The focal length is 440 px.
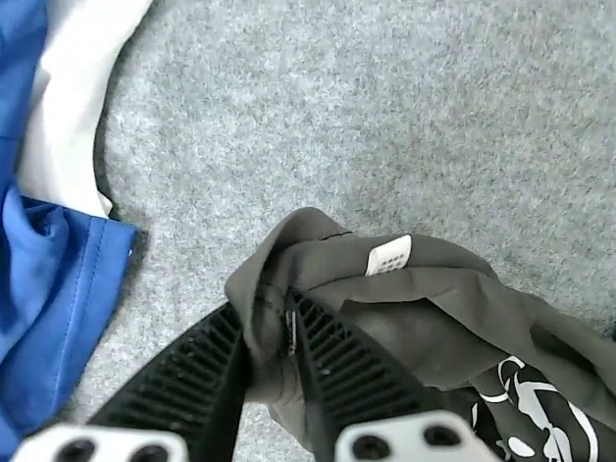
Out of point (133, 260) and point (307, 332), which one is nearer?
point (307, 332)

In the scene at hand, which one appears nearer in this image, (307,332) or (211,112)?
(307,332)

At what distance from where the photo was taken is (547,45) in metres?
0.188

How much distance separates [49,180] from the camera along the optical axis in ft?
0.587

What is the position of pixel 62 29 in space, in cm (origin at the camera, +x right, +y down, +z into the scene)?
(-9.2, -7.6, 16.4)

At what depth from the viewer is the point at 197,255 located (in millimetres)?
208

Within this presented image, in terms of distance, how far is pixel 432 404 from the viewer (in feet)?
0.282

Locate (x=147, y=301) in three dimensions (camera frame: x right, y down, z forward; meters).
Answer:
(-0.077, 0.034, 0.213)

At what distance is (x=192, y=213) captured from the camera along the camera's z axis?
0.203 metres

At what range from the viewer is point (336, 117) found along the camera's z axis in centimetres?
19.4

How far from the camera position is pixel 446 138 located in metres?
0.197

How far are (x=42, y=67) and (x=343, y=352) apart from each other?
6.04 inches

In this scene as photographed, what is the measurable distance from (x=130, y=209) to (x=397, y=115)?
0.415 feet

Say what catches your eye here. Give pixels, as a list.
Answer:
- small white label (389, 256)

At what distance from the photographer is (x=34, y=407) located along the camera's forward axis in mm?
205

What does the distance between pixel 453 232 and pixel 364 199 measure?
4.4 cm

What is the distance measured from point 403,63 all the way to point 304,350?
137 mm

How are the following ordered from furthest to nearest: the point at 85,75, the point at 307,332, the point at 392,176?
the point at 392,176, the point at 85,75, the point at 307,332
